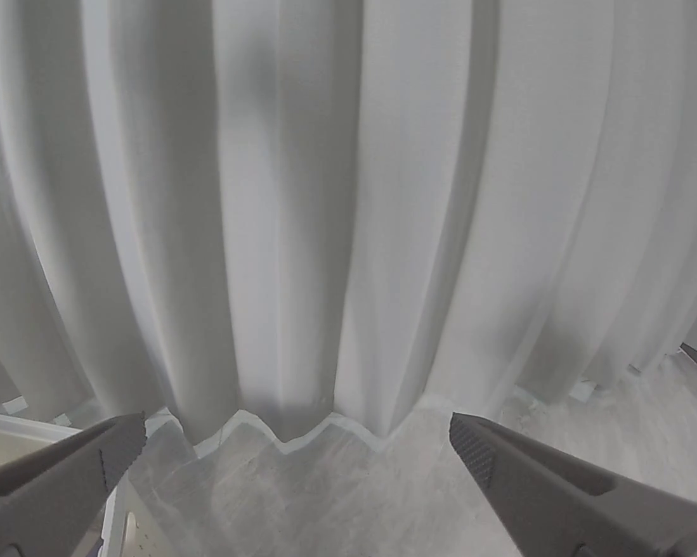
[request] is pixel column 153, row 374 further away than 100cm from cam
A: No
B: Yes
[reply] A
[request] What's the depth of pixel column 9, row 405 in this frame?
A: 24cm
B: 56cm
C: 36cm
[reply] B
[request] Estimate the distance from the camera to pixel column 418, row 508.
A: 58cm
B: 40cm
C: 82cm
[reply] A
[request] distance camera pixel column 211, row 393
A: 91cm
B: 213cm
C: 139cm
D: 60cm
[reply] D
[request] Depth reading at pixel column 352, row 15?
A: 160cm
B: 75cm
C: 342cm
D: 35cm
[reply] D
